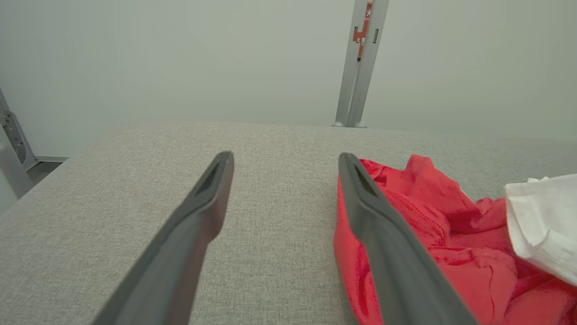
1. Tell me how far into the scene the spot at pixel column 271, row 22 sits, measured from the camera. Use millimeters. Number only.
620
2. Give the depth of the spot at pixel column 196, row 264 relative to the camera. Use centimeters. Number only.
7.0
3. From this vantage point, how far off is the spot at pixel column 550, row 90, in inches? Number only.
29.1
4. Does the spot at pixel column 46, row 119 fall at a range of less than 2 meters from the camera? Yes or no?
Yes
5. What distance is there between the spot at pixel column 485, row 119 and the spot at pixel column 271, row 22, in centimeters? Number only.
67.9
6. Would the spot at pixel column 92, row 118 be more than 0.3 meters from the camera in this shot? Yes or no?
Yes
